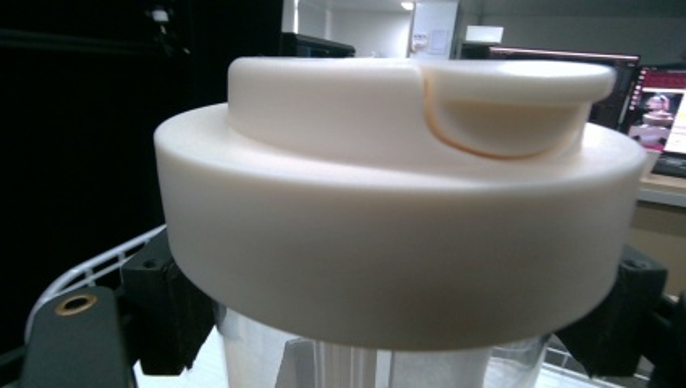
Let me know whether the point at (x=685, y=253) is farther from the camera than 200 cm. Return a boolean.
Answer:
False
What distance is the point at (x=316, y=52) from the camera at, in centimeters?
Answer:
Maybe 144.3 cm.
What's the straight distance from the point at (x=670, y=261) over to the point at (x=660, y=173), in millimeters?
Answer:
Roughly 328 mm.
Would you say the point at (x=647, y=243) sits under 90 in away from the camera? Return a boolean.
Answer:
True
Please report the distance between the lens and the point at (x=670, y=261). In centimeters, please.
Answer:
124.2 cm or so.
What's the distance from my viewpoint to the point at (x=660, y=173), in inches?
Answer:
I'd estimate 52.1 in.
